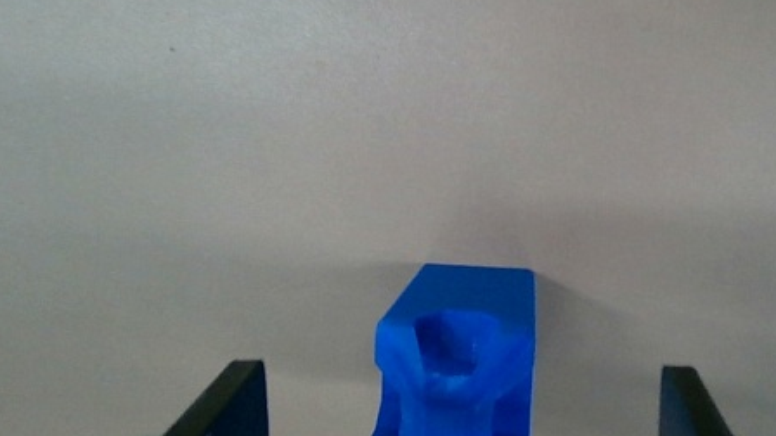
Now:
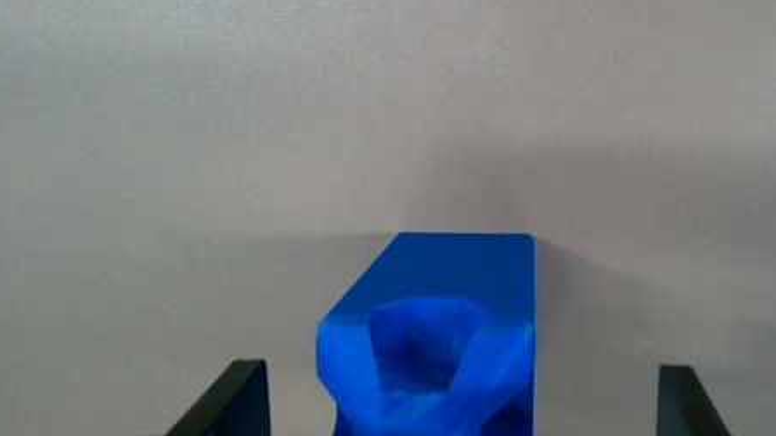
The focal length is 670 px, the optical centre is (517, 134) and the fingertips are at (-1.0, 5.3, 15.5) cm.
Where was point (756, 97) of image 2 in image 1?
[715, 167]
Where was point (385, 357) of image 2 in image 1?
[425, 349]
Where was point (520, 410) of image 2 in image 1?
[520, 398]
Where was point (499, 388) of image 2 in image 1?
[509, 375]
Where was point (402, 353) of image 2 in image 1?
[436, 350]
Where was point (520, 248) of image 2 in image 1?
[524, 279]
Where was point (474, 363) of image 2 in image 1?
[490, 356]
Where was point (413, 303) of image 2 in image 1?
[444, 314]
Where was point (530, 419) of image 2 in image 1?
[528, 407]
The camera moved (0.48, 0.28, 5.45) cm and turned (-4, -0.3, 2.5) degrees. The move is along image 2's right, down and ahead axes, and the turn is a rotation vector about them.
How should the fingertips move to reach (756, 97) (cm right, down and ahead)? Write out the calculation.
Match in image 1: (715, 167)
Lens distortion: small
Without the rotation = (715, 167) rotated by (4, 0.3, -2.5) degrees = (719, 111)
Disparity in x = 719 - 756 = -37 px
Pixels from centre = 719 - 517 = 202 px
Depth = (focal length * move right - pixels from centre * move ahead) / disparity = (670 * 0.48 - 202 * 5.45) / (-37) = (321.6 - 1100.9) / (-37) = -779.3 / (-37) = 21.1 cm
Right of the camera = (x - centre x) * depth / focal length = (756 - 517) * 21.1 / 670 = 7.5 cm
Down from the camera = (y - centre y) * depth / focal length = (97 - 134) * 21.1 / 670 = -1.2 cm
Offset = (right, down, depth) - fingertips = (7.5, -1.2, 21.1) - (-1.0, 5.3, 15.5) = (8.5, -6.5, 5.6) cm
Between the fingers? no
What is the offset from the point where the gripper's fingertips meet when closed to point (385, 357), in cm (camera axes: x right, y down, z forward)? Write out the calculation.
Match in image 1: (425, 349)
Lens distortion: small
Without the rotation = (425, 349) rotated by (4, 0.3, -2.5) degrees = (439, 302)
Disparity in y = 302 - 357 = -55 px
Pixels from centre = 302 - 134 = 168 px
Depth = (focal length * move down - pixels from centre * move ahead) / disparity = (670 * 0.28 - 168 * 5.45) / (-55) = (187.6 - 915.6) / (-55) = -728 / (-55) = 13.2 cm
Right of the camera = (x - centre x) * depth / focal length = (385 - 517) * 13.2 / 670 = -2.6 cm
Down from the camera = (y - centre y) * depth / focal length = (357 - 134) * 13.2 / 670 = 4.4 cm
Offset = (right, down, depth) - fingertips = (-2.6, 4.4, 13.2) - (-1.0, 5.3, 15.5) = (-1.6, -0.9, -2.3) cm
Between the fingers? maybe
